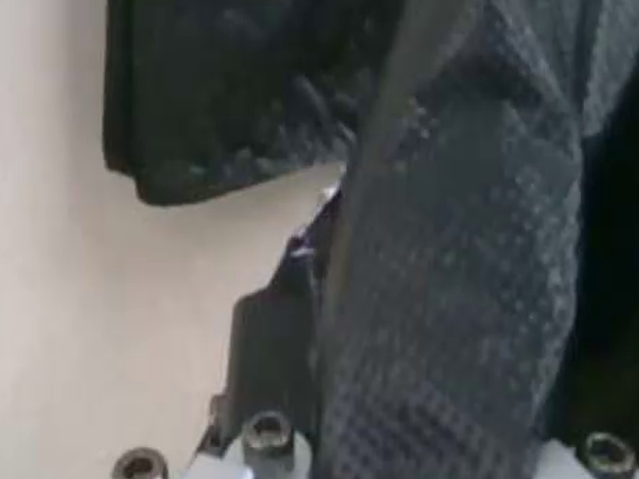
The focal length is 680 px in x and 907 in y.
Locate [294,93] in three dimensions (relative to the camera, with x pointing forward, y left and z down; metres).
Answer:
(0.393, 0.015, -0.064)

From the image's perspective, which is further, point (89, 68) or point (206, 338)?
point (206, 338)

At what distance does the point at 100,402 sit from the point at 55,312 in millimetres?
59

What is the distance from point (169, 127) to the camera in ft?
1.131

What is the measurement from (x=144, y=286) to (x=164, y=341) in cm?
3.5

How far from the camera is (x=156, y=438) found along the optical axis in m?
0.464

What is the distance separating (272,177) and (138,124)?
3.62 inches

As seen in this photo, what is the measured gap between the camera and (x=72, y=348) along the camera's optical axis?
41.7cm

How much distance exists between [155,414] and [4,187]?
157 millimetres

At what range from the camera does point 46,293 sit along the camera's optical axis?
39.9 cm

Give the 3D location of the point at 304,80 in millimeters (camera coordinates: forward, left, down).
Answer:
(395, 9, -70)

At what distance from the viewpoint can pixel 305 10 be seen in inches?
14.69

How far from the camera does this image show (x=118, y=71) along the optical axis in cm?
32.6

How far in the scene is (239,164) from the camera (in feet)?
1.254

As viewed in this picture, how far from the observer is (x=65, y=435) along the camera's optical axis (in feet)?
1.418

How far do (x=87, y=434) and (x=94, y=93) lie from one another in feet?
0.571

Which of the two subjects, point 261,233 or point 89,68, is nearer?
point 89,68

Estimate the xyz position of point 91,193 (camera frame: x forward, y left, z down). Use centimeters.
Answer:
(39.2, 13.5, -2.0)

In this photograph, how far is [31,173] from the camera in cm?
37.2

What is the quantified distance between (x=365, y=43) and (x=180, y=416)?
228 millimetres
